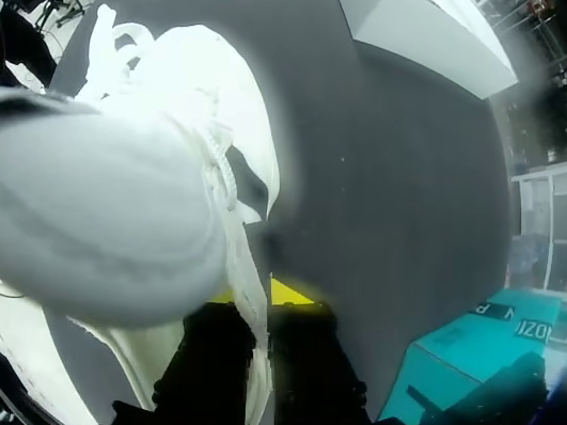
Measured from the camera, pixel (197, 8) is 15.7 cm away.
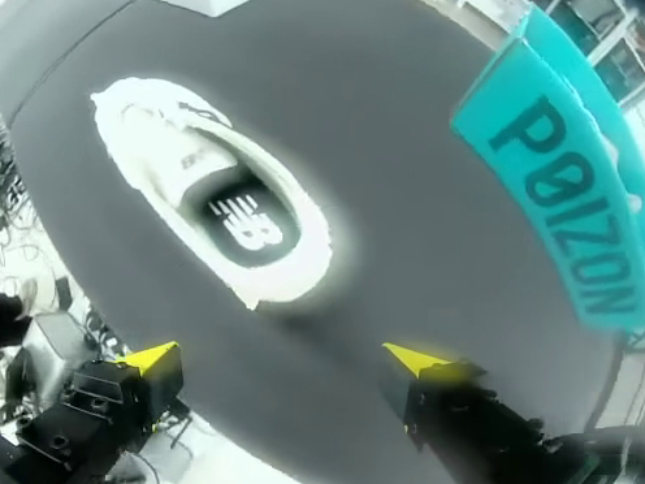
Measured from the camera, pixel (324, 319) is 23.4 cm away.
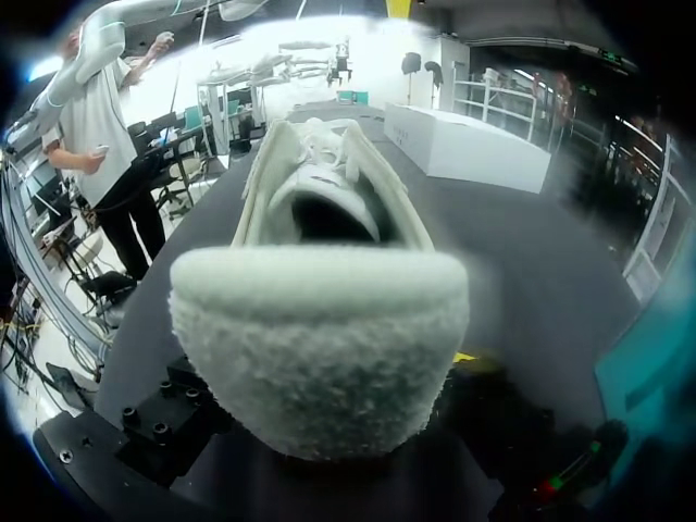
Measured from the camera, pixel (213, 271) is 4.2 cm away.
